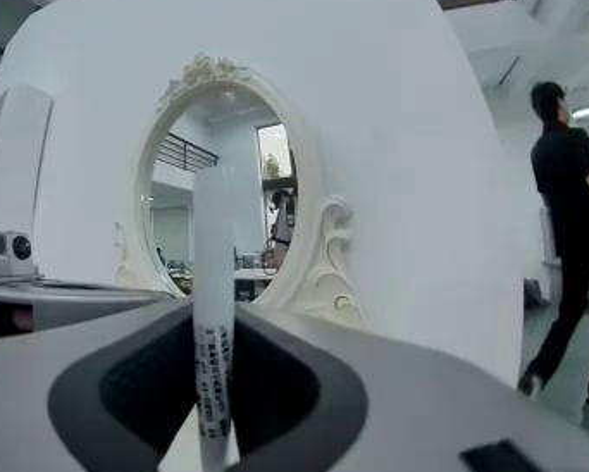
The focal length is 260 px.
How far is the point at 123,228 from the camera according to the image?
0.598 metres

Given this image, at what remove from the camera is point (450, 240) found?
0.475 meters

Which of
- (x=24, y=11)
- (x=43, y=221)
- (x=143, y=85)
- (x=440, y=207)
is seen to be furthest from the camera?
(x=24, y=11)

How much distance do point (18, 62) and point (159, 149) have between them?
7.131ft

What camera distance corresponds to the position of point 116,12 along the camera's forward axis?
69.7 cm

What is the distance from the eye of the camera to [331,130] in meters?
0.518

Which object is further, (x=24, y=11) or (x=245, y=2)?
(x=24, y=11)

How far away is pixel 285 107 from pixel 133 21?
86.0 centimetres

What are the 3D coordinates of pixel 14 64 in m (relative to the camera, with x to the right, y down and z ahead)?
(-2.315, -1.329, 1.030)

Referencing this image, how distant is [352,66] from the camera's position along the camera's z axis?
0.504 metres

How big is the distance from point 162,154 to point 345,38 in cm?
56.8

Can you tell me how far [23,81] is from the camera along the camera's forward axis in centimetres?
93.2

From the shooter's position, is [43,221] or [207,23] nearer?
[207,23]

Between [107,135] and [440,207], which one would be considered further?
[107,135]

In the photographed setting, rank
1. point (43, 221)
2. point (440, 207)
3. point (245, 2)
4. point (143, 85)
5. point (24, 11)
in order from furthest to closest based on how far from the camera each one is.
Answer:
1. point (24, 11)
2. point (43, 221)
3. point (143, 85)
4. point (245, 2)
5. point (440, 207)

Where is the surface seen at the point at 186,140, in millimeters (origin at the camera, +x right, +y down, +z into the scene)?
(-282, -250, 615)

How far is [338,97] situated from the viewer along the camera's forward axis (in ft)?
1.681

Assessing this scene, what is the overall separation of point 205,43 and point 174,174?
1.344ft

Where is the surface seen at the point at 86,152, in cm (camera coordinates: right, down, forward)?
(-74.3, -27.1, 70.6)

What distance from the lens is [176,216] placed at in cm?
62.8

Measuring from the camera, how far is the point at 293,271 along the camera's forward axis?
49.5cm

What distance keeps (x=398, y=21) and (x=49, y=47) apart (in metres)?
1.940

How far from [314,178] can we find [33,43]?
2395mm
